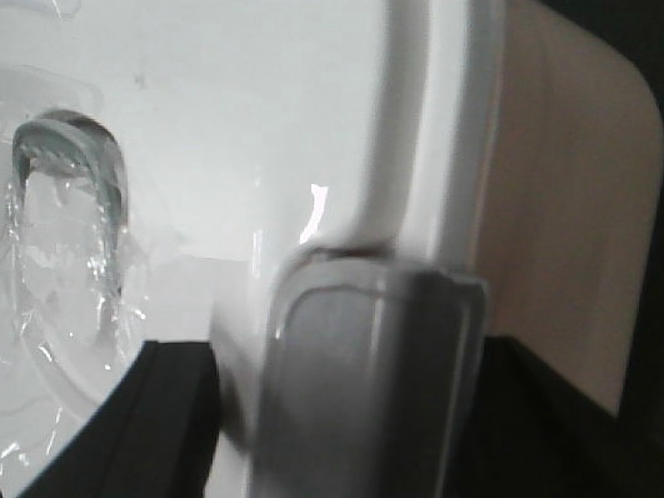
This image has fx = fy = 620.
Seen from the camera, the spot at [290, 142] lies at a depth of 10.0 cm.
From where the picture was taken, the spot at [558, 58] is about 13.0 cm away.
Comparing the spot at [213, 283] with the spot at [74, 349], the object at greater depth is the spot at [74, 349].
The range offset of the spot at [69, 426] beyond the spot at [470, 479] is 9.6 cm.
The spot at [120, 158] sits 14.6 cm from the camera.
